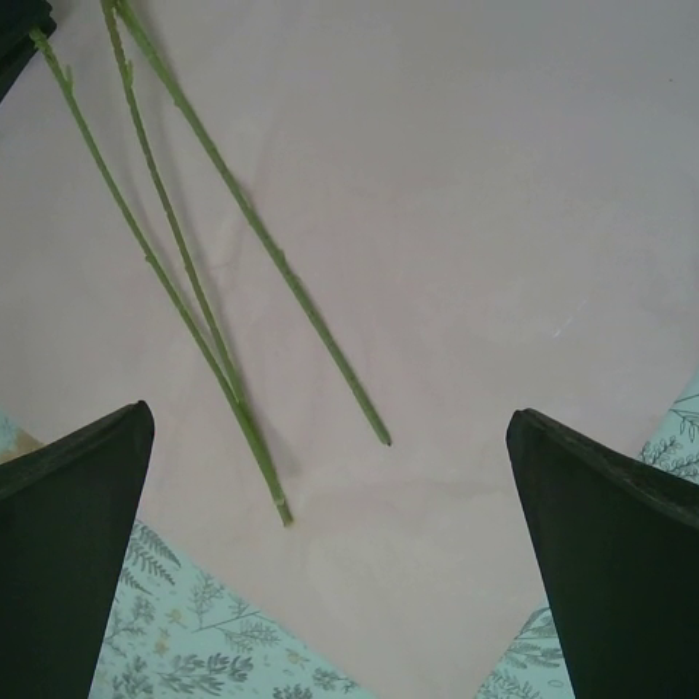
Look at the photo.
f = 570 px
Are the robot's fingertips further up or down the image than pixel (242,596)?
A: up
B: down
A
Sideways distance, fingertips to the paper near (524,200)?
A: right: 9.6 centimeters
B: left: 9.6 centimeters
A
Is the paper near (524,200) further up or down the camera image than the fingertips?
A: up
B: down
A
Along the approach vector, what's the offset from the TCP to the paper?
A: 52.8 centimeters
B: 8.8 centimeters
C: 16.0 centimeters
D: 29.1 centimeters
C
